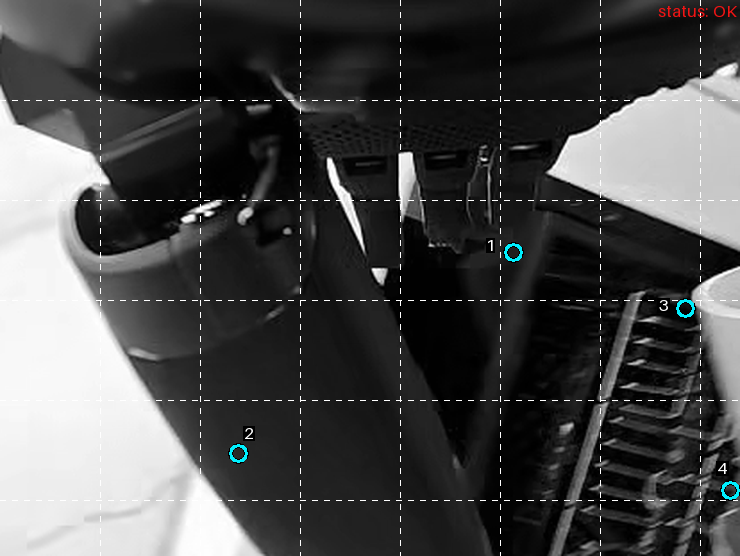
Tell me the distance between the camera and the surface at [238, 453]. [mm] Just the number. 65
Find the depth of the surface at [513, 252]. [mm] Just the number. 351
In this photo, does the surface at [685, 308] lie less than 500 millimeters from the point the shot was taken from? Yes.
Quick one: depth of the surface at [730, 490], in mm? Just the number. 408
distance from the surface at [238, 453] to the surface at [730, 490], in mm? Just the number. 474
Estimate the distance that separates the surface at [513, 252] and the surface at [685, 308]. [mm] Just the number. 140
